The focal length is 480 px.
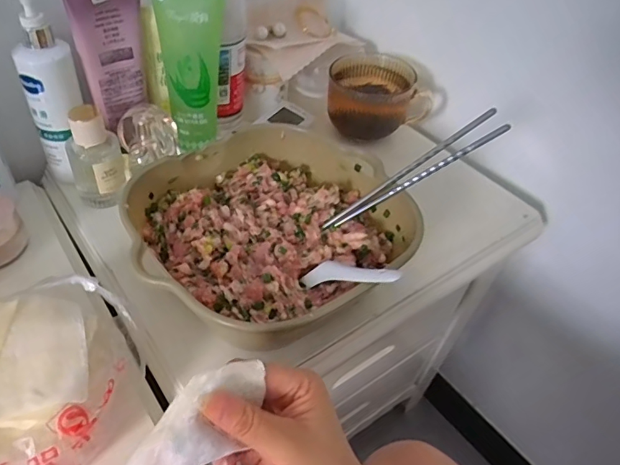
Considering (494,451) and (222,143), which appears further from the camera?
(494,451)

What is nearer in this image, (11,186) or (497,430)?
(11,186)

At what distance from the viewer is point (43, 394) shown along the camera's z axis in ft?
0.97

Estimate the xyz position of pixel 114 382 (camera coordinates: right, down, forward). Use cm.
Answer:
(-13.8, 10.5, 32.3)

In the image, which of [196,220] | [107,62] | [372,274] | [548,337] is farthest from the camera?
[548,337]

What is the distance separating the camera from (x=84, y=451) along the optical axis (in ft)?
0.98

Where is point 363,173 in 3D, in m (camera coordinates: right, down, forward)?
(0.049, -0.055, 0.474)

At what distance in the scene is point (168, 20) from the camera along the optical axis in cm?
46.7

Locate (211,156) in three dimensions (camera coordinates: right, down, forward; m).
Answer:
(-0.101, -0.076, 0.483)

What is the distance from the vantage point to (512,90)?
22.84 inches

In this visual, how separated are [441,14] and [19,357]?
58.3 cm

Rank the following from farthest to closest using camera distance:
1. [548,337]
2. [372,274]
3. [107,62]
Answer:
[548,337]
[107,62]
[372,274]

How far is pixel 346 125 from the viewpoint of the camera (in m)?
0.59

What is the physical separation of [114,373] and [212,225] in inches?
6.02

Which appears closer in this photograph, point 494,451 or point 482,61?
point 482,61

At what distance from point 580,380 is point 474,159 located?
1.152 ft

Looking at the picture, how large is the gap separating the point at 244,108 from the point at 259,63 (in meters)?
0.06

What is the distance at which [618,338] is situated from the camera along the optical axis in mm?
638

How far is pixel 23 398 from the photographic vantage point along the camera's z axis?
11.54 inches

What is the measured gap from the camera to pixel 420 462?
1.237 feet

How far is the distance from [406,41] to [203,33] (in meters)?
0.31

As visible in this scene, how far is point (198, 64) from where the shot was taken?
19.07 inches

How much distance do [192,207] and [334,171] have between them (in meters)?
0.15
